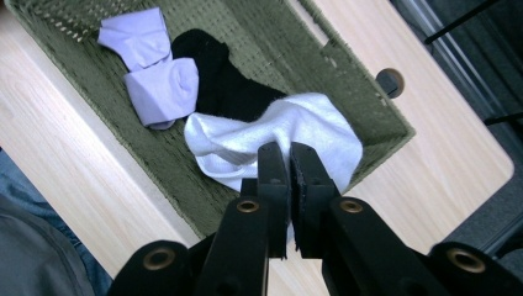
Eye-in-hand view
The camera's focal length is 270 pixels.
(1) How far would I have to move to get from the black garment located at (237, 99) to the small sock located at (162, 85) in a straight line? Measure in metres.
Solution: 0.108 metres
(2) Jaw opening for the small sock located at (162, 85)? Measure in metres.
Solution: 0.094 metres
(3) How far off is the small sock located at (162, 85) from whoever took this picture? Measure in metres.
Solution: 0.380 metres
